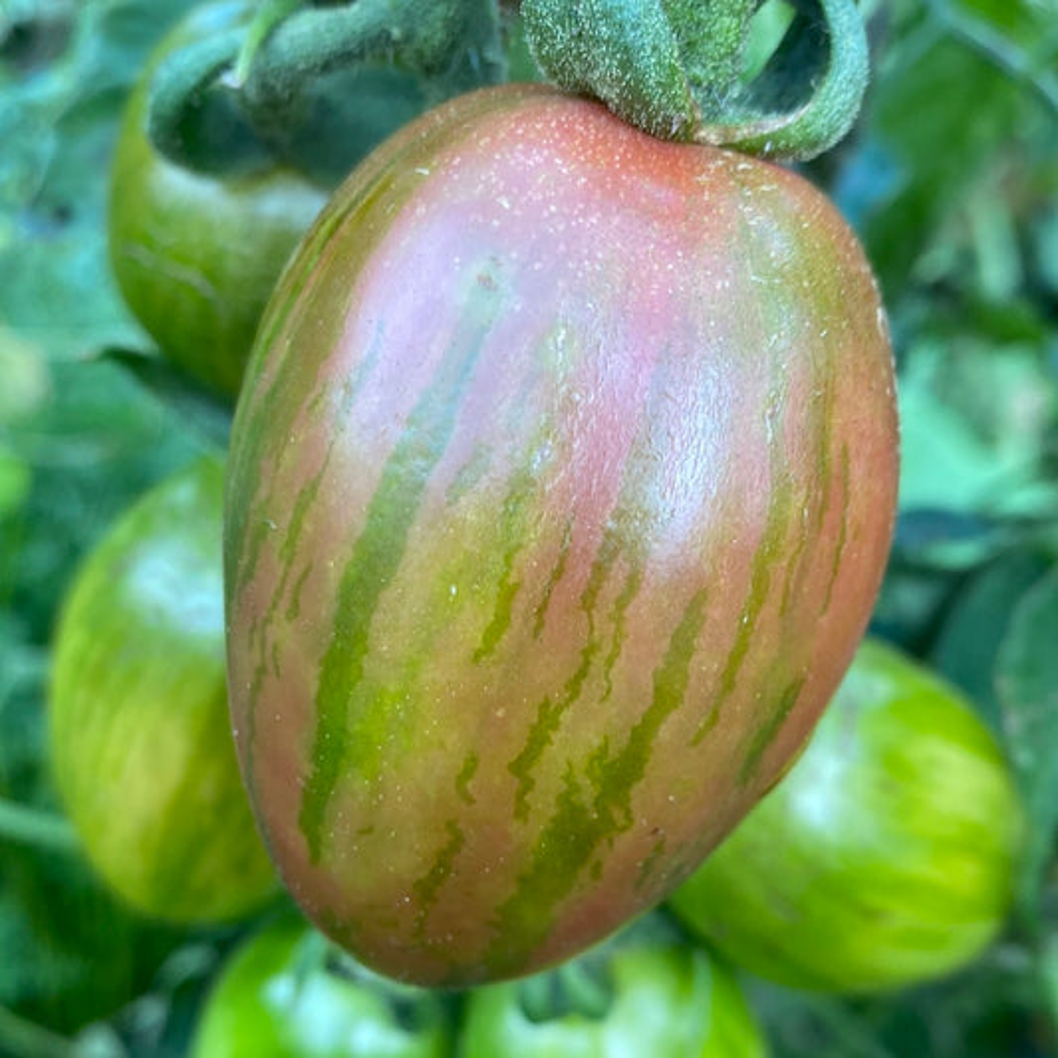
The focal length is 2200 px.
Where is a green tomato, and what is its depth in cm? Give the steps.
Position in the image: (157, 713)
Opposite edges: (141, 499), (173, 920)
Span in the image = √((173 - 141)² + (920 - 499)²) = 422 px
Actual span ≈ 3.7 cm
Depth = focal length · actual span / span in the image = 2200 · 3.7 / 422 = 19.3 cm
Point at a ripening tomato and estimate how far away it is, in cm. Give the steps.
Position in the image: (542, 523)
Opposite edges: (423, 975), (654, 141)
Span in the image = √((654 - 423)² + (975 - 141)²) = 865 px
Actual span ≈ 5.5 cm
Depth = focal length · actual span / span in the image = 2200 · 5.5 / 865 = 14.0 cm
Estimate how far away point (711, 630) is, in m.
0.14
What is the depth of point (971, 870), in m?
0.20
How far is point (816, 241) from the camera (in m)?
0.14
